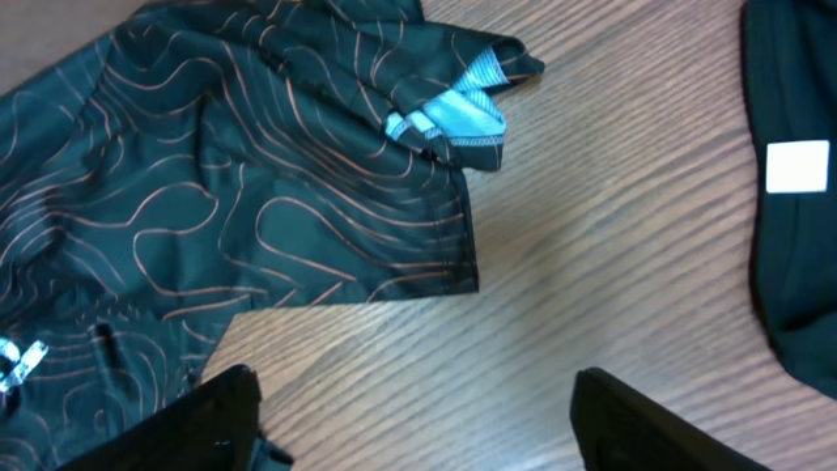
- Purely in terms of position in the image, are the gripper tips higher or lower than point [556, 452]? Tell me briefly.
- The gripper tips are higher in the image.
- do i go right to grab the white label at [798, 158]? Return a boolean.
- True
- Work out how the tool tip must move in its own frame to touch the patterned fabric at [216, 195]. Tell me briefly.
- You'd move 130 millimetres left, 20 millimetres down and 188 millimetres forward.
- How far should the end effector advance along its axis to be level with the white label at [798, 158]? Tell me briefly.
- It's 153 millimetres.
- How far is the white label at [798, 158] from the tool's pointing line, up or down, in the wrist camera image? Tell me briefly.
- Shift 14 millimetres up to line up.
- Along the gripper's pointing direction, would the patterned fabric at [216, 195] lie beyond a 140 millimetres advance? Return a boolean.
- True
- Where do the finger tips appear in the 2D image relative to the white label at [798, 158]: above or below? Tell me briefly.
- The finger tips appear below the white label at [798, 158] in the 2D image.
